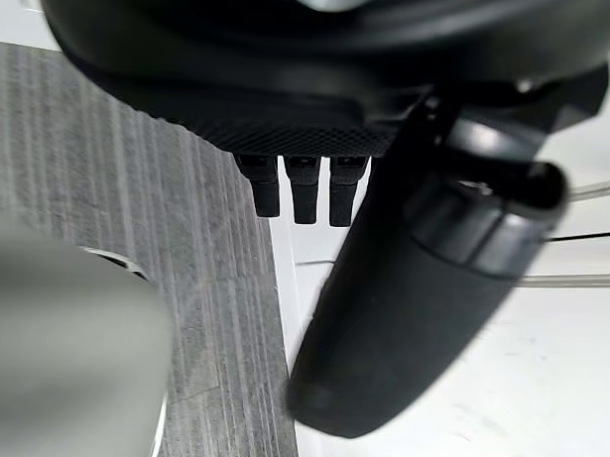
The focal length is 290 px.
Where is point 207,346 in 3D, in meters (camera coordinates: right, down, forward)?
(-0.194, 0.238, 0.597)

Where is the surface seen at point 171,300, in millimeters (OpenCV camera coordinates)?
(-256, 140, 579)

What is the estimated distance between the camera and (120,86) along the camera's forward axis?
0.171 ft

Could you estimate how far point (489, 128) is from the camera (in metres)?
0.041

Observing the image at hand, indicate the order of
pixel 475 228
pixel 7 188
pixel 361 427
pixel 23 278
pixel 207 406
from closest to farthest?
pixel 475 228 → pixel 361 427 → pixel 23 278 → pixel 7 188 → pixel 207 406

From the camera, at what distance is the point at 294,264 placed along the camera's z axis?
2.025 ft

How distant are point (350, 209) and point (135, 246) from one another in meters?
0.530

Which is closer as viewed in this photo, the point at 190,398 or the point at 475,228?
the point at 475,228

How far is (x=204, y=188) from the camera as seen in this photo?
0.645 metres

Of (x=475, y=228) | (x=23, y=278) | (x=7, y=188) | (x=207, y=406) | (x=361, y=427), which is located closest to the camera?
(x=475, y=228)

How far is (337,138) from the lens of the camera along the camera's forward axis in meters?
0.076

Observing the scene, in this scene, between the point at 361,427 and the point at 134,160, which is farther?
the point at 134,160

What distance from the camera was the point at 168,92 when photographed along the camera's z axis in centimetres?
5.1

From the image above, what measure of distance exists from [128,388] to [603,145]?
0.308 m

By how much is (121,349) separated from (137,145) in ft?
1.970

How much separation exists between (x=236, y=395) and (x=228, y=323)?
148 millimetres

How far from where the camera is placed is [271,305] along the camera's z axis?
2.217 ft

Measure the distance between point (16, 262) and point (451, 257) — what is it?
120mm

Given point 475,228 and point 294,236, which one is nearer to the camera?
point 475,228

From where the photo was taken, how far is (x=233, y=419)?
598mm

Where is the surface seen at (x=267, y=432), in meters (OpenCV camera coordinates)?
(-0.081, 0.443, 0.627)

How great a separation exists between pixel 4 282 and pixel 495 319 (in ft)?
1.100

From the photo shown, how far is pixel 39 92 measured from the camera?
533 mm
